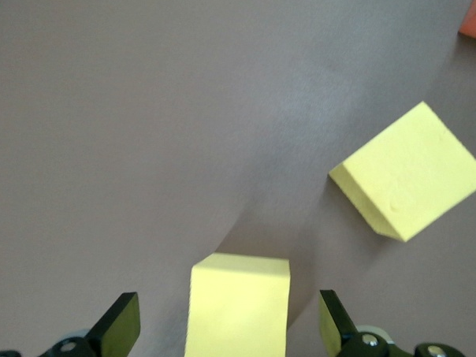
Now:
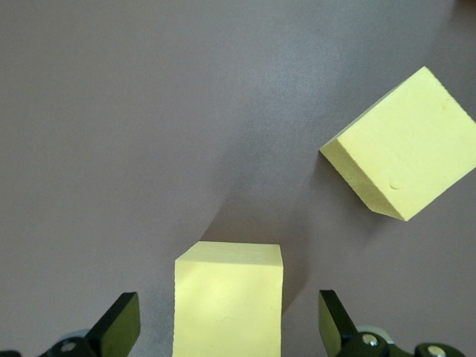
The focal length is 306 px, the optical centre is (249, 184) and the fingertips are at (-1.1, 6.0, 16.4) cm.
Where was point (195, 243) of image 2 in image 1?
[210, 254]
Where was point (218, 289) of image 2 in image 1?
[229, 296]
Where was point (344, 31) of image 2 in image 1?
[354, 67]
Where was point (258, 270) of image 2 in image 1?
[267, 280]
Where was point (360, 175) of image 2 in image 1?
[364, 197]
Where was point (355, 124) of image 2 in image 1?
[360, 151]
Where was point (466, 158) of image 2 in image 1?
[462, 185]
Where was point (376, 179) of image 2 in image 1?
[378, 201]
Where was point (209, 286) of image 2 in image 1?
[221, 293]
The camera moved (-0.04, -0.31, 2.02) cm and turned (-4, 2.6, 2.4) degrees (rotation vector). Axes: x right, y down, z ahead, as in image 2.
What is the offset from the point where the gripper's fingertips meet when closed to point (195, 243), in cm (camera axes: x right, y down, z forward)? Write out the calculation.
Same point in image 1: (210, 254)
Lens distortion: small
With the camera's turn undone = (210, 254) rotated by (4, -2.6, -2.4) degrees = (199, 234)
Parallax in y = 234 − 243 = -9 px, too small to triangulate
Depth by eye ≈ 23.3 cm
Right of the camera = (x − centre x) × depth ÷ focal length = (195 − 249) × 23.3 ÷ 306 = -4.1 cm
Down from the camera = (y − centre y) × depth ÷ focal length = (243 − 184) × 23.3 ÷ 306 = 4.5 cm
Offset = (right, down, depth) − fingertips = (-4.1, 4.5, 23.3) − (-1.1, 6.0, 16.4) = (-3.0, -1.5, 6.9) cm
Would closing now pinch that exact spot? no
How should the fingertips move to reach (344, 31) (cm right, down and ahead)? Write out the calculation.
Same point in image 1: (354, 67)
Lens distortion: small
With the camera's turn undone = (354, 67) rotated by (4, -2.6, -2.4) degrees = (336, 40)
Parallax in y = 40 − 31 = 9 px, too small to triangulate
Depth by eye ≈ 22.4 cm
Right of the camera ≈ 7.1 cm
Down from the camera ≈ -11.3 cm
Offset = (right, down, depth) − fingertips = (7.1, -11.3, 22.4) − (-1.1, 6.0, 16.4) = (8.2, -17.3, 6.0) cm
Would closing now pinch that exact spot? no
